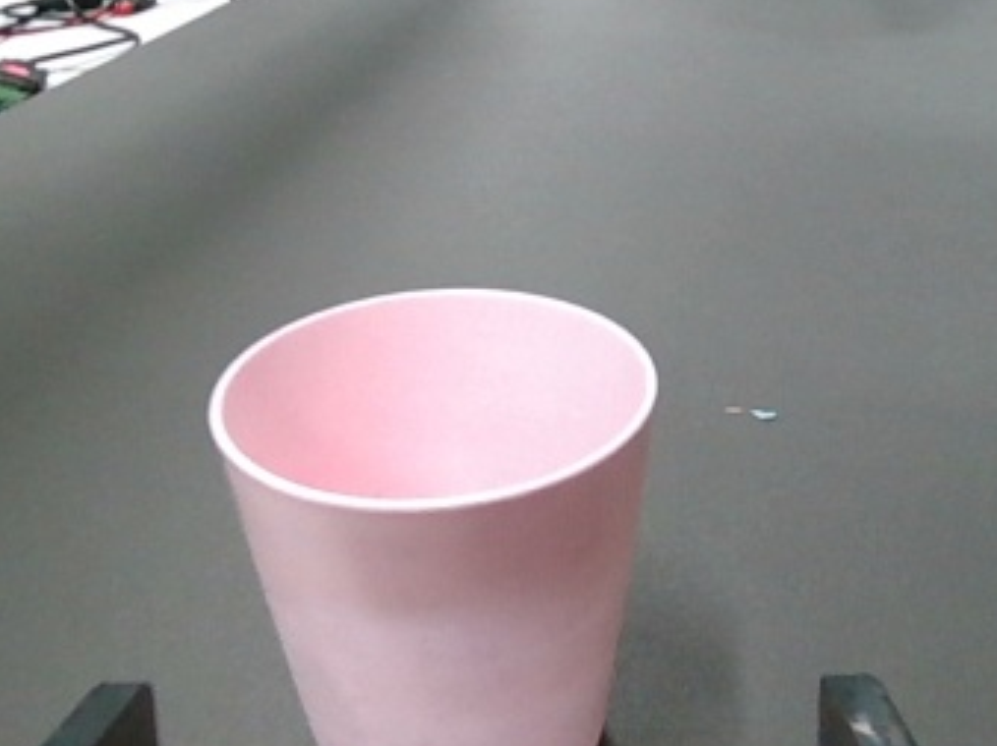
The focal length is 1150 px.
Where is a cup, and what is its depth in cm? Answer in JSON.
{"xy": [440, 549], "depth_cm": 16.6}
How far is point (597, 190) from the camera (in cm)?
53.1
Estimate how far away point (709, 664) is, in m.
0.248
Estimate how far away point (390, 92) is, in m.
0.695
